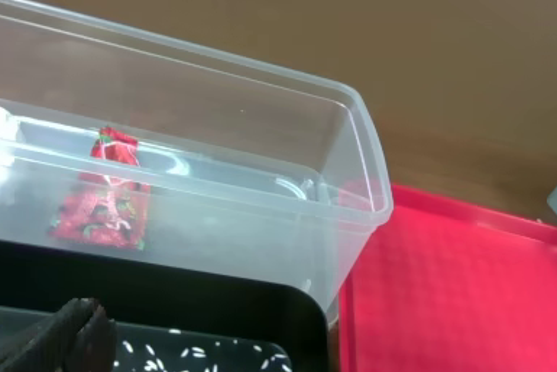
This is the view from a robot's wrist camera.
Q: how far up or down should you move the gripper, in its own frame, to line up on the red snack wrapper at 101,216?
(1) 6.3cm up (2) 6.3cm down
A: 2
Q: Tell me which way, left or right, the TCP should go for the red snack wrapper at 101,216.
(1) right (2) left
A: 2
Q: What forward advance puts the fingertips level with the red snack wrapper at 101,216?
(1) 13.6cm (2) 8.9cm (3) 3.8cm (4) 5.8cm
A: 1
